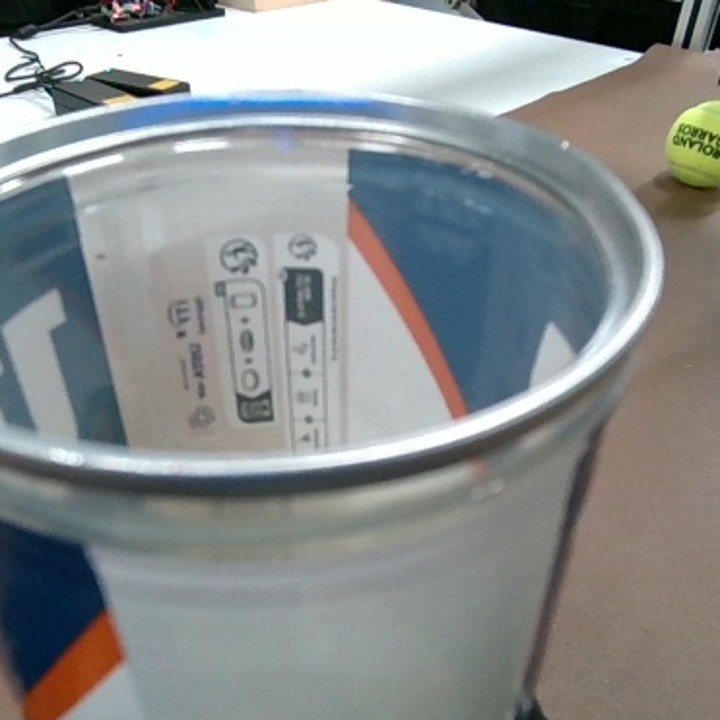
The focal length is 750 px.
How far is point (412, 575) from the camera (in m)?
0.077
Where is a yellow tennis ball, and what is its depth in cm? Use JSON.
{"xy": [711, 134], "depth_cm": 62.7}
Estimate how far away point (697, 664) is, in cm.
28.0
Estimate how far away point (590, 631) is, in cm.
29.0
